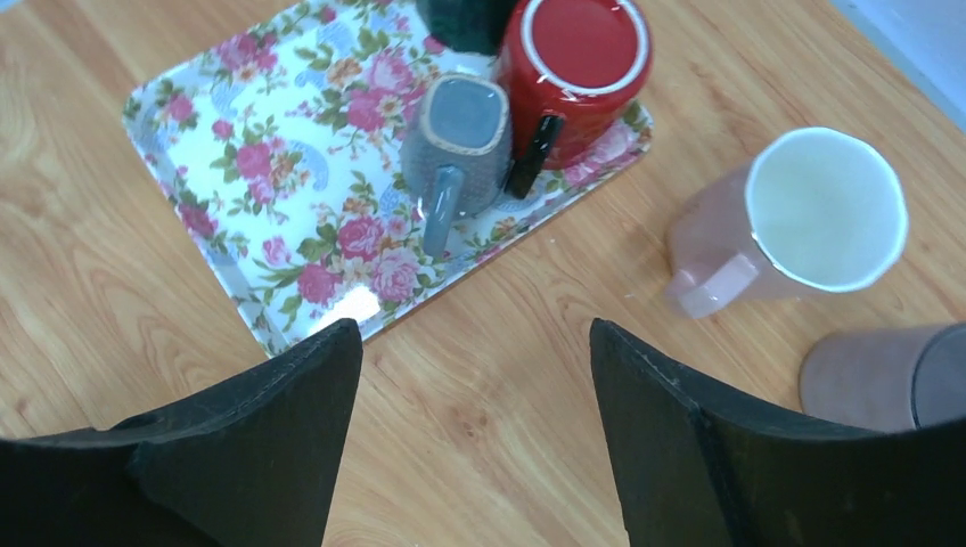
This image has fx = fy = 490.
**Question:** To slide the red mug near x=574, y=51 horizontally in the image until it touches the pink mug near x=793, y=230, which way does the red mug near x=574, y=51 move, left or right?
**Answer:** right

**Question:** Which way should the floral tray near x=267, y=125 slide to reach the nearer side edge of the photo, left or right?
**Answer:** left

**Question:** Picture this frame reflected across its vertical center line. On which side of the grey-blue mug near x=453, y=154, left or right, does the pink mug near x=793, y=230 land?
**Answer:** left

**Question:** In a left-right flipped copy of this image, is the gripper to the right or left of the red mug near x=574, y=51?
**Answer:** right

